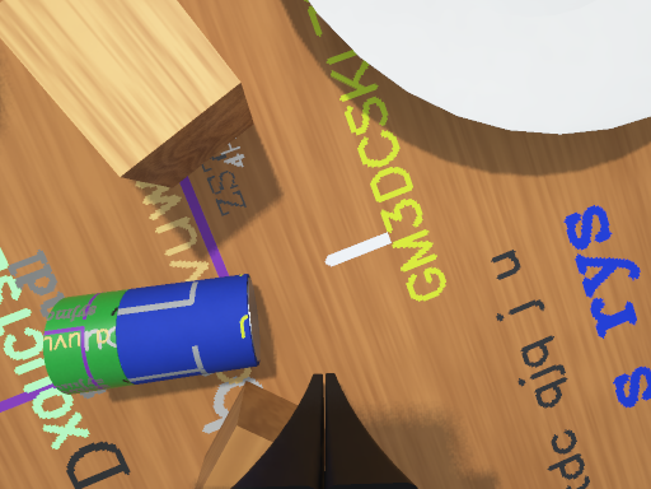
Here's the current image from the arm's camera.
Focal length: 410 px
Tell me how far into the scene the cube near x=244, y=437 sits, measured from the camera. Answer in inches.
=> 4.1 inches.
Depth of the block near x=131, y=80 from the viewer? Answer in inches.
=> 3.2 inches.
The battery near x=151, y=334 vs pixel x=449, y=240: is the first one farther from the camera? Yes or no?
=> No.
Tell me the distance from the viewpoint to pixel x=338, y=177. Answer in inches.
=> 5.1 inches.
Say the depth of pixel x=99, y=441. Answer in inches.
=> 5.0 inches.
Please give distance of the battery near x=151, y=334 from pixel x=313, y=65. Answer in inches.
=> 3.5 inches.
